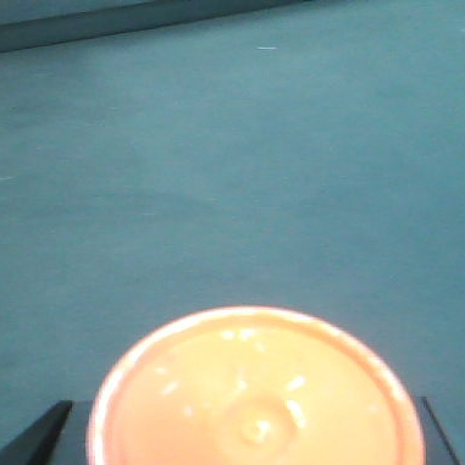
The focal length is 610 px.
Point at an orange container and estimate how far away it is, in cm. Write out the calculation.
Position in the image: (255, 448)
Edge pixels: (88, 446), (422, 446)
Span in pixels = 422 - 88 = 334 px
Real span ≈ 4.7 cm
Depth = focal length * real span / span in pixels = 610 * 4.7 / 334 = 8.6 cm
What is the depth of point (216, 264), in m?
0.584
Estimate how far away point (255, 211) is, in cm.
63.6
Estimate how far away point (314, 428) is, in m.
0.089
